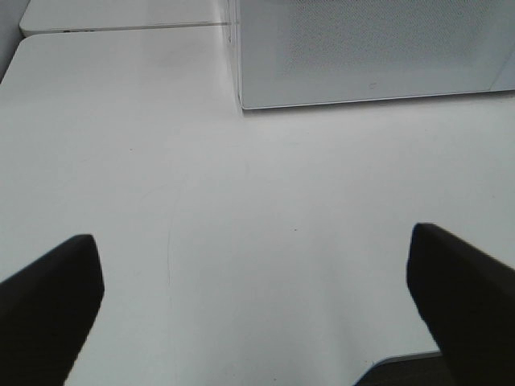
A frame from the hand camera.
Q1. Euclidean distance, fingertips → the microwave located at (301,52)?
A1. 0.425 metres

